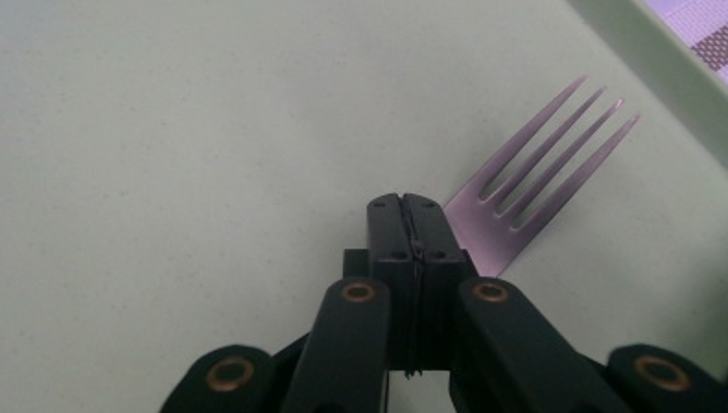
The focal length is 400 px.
true distance the fork at (487, 229) to the spot at pixel (491, 312) (m) = 0.035
the fork at (487, 229)/the spot at pixel (463, 165) farther from lens = spot at pixel (463, 165)
Euclidean distance the spot at pixel (577, 318) to the spot at pixel (533, 200) (m) = 0.035
the spot at pixel (491, 312) depth (m) = 0.065
the spot at pixel (450, 30) distance from lens (m) = 0.134
camera range to the spot at pixel (157, 78) (m) = 0.127
depth of the spot at pixel (577, 318) (m) = 0.110
the spot at pixel (533, 200) camera depth (m) = 0.117
